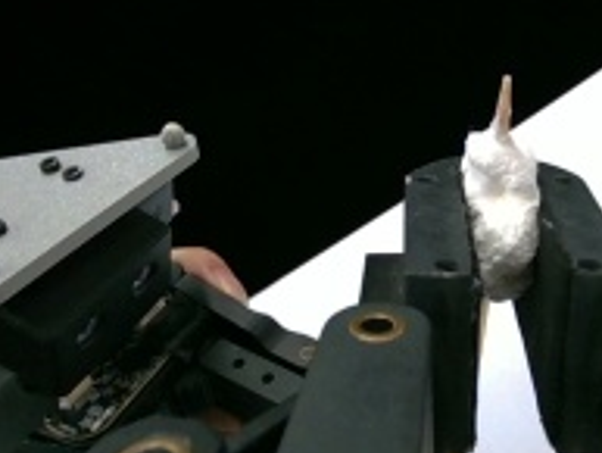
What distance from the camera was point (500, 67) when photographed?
3.757 ft

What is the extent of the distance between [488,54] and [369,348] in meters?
1.157

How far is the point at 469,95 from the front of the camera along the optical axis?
3.780 feet

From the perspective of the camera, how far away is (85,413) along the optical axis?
7.33 inches

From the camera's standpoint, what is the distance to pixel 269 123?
112.0 cm

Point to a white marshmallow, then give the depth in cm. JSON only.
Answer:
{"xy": [497, 214], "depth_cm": 9.4}

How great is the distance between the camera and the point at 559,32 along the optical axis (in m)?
1.141

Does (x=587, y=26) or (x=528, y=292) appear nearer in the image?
(x=528, y=292)

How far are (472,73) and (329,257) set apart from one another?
0.772 m

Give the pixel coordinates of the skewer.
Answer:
[503, 98]

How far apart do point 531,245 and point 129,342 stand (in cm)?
12.7

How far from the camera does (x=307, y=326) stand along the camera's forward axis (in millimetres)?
422

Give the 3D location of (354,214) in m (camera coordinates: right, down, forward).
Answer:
(0.096, -0.022, 1.192)

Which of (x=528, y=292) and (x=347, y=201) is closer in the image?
(x=528, y=292)

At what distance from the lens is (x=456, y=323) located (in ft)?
0.251

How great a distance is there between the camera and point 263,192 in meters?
1.156

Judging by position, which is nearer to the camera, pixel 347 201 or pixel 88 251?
pixel 88 251

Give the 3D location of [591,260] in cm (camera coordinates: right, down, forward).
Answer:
(3.3, 0.4, 7.4)

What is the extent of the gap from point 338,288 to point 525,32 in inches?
34.36
